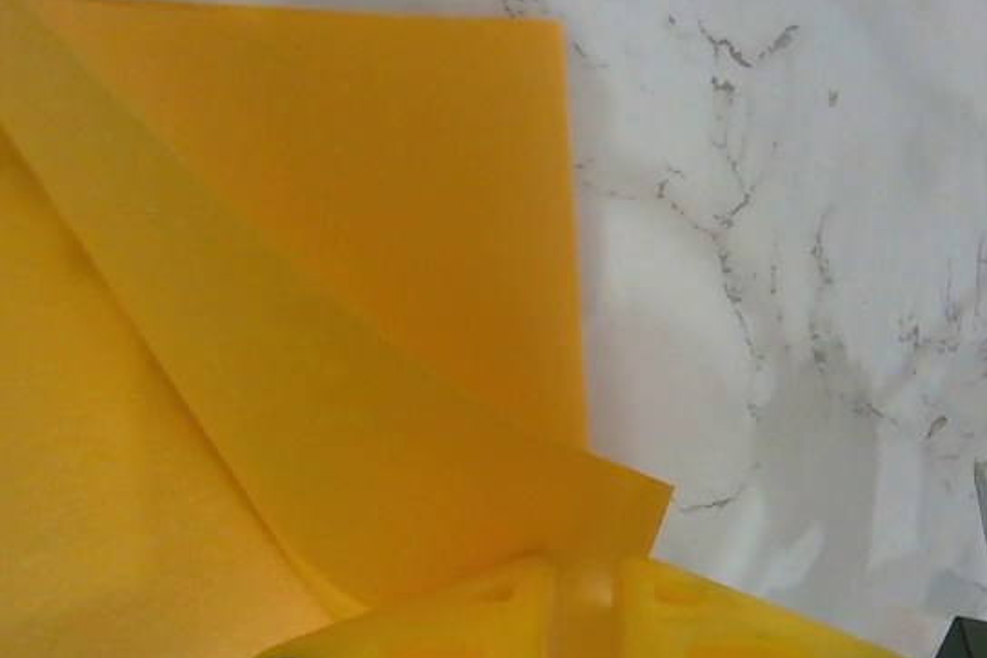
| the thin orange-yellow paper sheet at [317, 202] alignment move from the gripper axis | Left: 3 cm and up: 5 cm |
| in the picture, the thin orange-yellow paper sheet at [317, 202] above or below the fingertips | Above |
